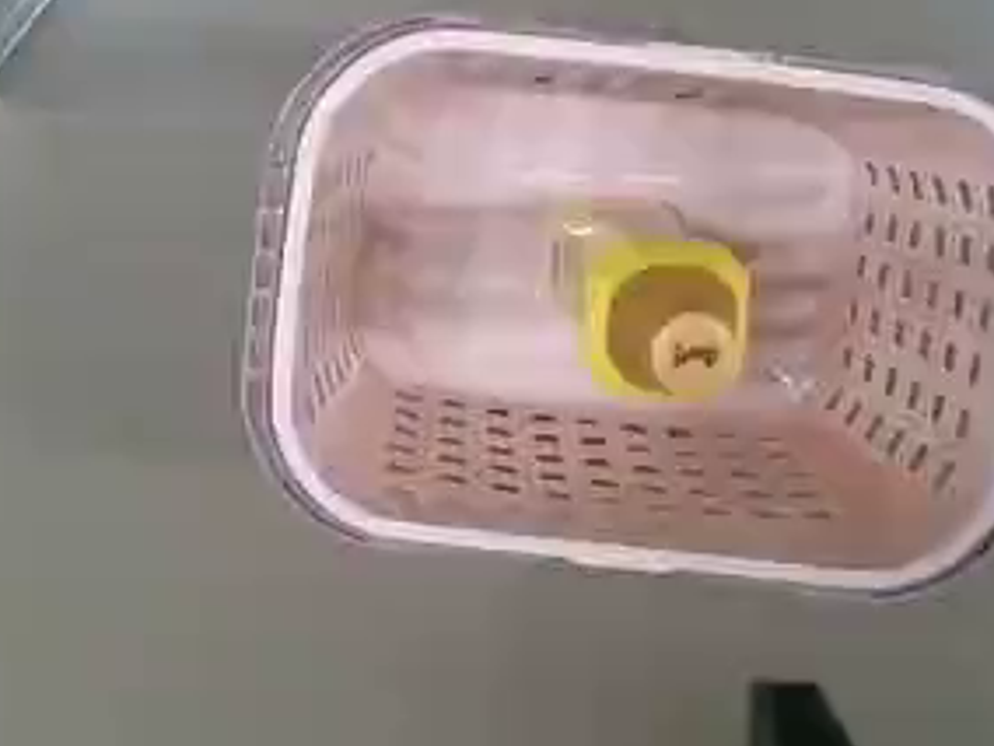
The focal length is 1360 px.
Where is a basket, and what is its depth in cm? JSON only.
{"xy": [428, 408], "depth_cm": 64.4}
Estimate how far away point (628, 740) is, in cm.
71.1
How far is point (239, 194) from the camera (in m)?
0.670
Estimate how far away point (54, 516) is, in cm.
69.4
